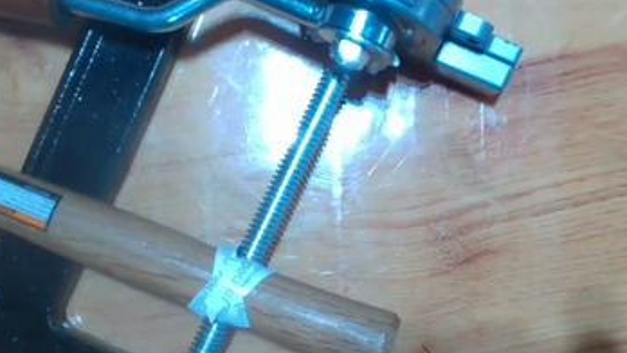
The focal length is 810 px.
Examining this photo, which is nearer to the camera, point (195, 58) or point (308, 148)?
point (308, 148)

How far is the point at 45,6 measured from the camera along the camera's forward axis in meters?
0.39

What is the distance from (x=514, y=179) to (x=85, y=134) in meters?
0.22

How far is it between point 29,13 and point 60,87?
42mm

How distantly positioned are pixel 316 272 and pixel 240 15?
0.14m

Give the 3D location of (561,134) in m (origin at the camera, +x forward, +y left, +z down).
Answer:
(0.424, -0.129, -0.022)

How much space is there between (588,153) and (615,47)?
5.6 centimetres

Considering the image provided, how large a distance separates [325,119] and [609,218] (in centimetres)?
15.8

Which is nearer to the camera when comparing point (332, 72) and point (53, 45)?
point (332, 72)

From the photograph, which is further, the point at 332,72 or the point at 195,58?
the point at 195,58

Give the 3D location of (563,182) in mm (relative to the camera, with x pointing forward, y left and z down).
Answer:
(423, -130, 3)

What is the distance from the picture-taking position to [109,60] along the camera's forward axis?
42.1 cm

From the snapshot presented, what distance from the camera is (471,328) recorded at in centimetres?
42.1

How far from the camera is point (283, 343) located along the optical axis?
379mm

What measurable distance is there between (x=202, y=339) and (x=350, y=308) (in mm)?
82

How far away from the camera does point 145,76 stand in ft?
1.38

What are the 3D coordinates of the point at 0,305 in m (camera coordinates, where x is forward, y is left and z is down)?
(0.412, 0.158, 0.065)

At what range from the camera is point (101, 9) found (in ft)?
1.29

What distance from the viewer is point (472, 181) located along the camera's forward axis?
424 mm

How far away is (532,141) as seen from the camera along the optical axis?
42.4 centimetres

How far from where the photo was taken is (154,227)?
1.273 feet
